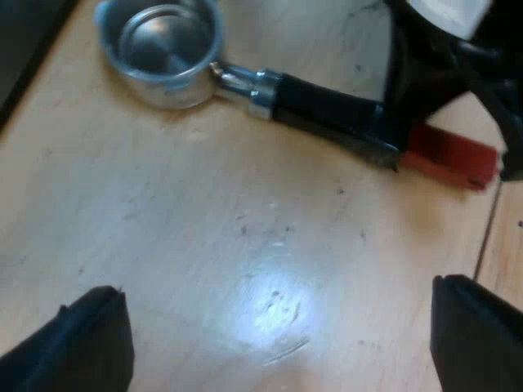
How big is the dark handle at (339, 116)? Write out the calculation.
True size ≈ 7.1 cm
Opposite edges: (277, 90), (406, 144)
Apparent size = √((406 − 277)² + (144 − 90)²) = 140 px
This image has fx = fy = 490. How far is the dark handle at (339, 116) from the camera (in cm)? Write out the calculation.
Depth = focal length × true size ÷ apparent size = 490 × 7.1 ÷ 140 = 24.9 cm
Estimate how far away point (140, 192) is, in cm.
25.7
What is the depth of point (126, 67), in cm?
23.6
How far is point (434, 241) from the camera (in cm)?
26.5
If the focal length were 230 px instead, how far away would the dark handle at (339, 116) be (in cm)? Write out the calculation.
Depth = focal length × true size ÷ apparent size = 230 × 7.1 ÷ 140 = 11.7 cm
